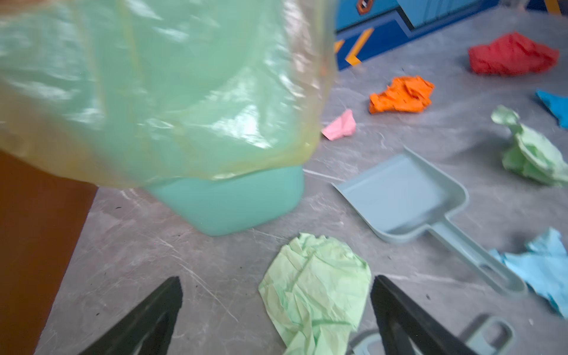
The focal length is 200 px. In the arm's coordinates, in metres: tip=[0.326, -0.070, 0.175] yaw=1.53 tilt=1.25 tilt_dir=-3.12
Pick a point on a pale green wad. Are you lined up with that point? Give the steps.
Pale green wad: pixel (316, 288)
Going straight down, the gripper lands at: (303, 337)
Gap right in the picture ≈ 0.018 m
Gap up in the picture ≈ 0.039 m
Picture right, in the arm's axes = (cos(yaw), sin(yaw)) = (cos(1.53), sin(1.53)) = (0.041, 0.999)
Picture up, in the arm's axes = (-sin(yaw), cos(yaw)) = (-0.999, 0.041)
Move = gap right × picture right + gap up × picture up = 0.018 × (0.041, 0.999) + 0.039 × (-0.999, 0.041) = (-0.038, 0.020) m
New position = tip + move = (0.326, -0.070) + (-0.038, 0.020) = (0.288, -0.050) m
Distance to move = √((-0.038)² + 0.020²) = 0.043 m
Lined up (within 0.02 m)? 0.043 ≥ 0.02, so no
